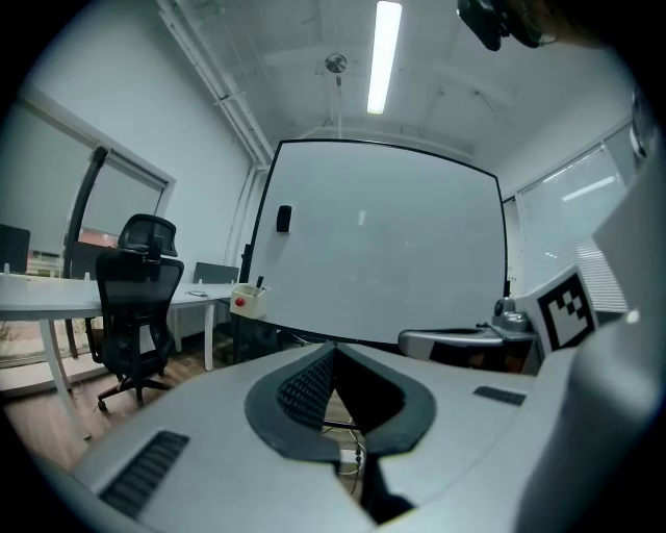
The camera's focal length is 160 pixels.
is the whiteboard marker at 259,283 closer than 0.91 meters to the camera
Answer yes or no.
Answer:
yes
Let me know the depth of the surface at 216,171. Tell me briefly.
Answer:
Relative to the camera, the surface at 216,171 sits at a depth of 1591 millimeters.
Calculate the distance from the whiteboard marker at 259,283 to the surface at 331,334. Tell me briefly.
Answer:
The whiteboard marker at 259,283 and the surface at 331,334 sit about 341 millimeters from each other.
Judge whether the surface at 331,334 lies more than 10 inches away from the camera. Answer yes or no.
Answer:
yes
